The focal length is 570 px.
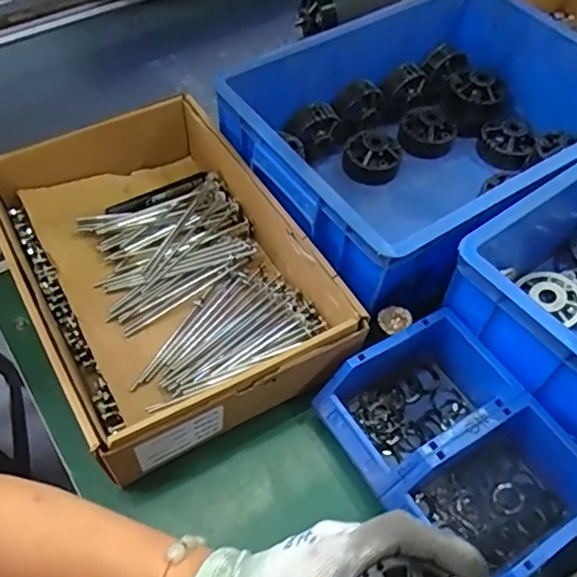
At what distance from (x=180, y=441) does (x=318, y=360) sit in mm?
141

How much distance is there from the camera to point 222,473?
0.539 m

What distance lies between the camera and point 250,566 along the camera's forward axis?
1.011 feet

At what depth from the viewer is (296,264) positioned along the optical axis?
58.1 cm

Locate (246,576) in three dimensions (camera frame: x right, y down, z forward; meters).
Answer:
(-0.023, 0.156, 0.302)

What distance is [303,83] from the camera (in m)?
0.708

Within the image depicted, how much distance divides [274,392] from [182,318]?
0.403 ft

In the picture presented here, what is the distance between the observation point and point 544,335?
0.479 m

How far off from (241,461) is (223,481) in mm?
25

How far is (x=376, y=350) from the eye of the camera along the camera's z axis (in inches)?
20.63

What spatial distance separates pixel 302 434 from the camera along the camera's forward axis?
0.556 meters

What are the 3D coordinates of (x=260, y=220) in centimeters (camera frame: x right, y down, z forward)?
(-3.2, -7.6, 64.7)

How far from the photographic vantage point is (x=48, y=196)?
2.140 ft

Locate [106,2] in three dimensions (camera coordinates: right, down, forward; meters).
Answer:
(-0.321, -0.504, 1.015)

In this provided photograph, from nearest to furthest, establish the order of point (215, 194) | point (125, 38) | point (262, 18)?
point (215, 194) → point (125, 38) → point (262, 18)

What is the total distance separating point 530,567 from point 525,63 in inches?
23.57

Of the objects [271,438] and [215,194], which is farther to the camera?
[215,194]

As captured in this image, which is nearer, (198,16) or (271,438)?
(271,438)

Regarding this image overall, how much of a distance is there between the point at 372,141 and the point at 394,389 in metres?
0.326

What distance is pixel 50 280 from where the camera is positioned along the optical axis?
1.909ft

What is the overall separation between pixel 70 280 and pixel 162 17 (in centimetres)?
61.9

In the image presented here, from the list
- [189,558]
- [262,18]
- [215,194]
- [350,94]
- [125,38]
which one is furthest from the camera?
[262,18]
